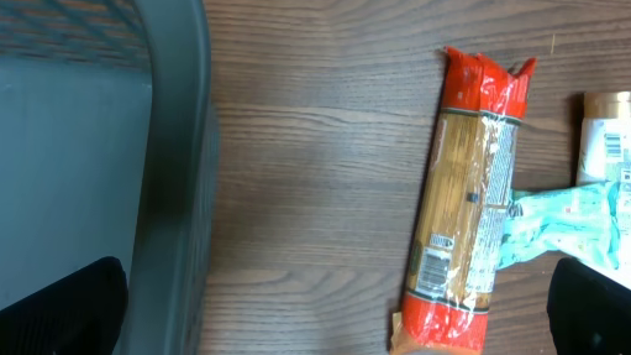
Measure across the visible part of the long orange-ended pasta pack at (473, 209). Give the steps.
True span ≈ 7.6 cm
Opposite edges: (423, 200), (505, 215)
Span in pixels = √((505 − 423)² + (215 − 200)²) = 83 px
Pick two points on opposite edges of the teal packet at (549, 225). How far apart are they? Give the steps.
True span ≈ 10.8 cm
Opposite edges: (504, 225), (616, 225)
Span in pixels = 616 − 504 = 112 px
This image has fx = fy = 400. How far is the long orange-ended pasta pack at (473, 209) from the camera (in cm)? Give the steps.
Depth = focal length × true span / span in pixels = 400 × 7.6 / 83 = 36.6 cm
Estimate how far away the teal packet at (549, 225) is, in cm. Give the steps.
Depth = focal length × true span / span in pixels = 400 × 10.8 / 112 = 38.6 cm
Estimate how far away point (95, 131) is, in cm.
36.4
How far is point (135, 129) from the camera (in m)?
0.368
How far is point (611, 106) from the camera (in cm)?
38.0
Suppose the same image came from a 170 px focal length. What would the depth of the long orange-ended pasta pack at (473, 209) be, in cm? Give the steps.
Depth = focal length × true span / span in pixels = 170 × 7.6 / 83 = 15.6 cm
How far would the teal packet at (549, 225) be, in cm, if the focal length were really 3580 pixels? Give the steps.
Depth = focal length × true span / span in pixels = 3580 × 10.8 / 112 = 345.2 cm
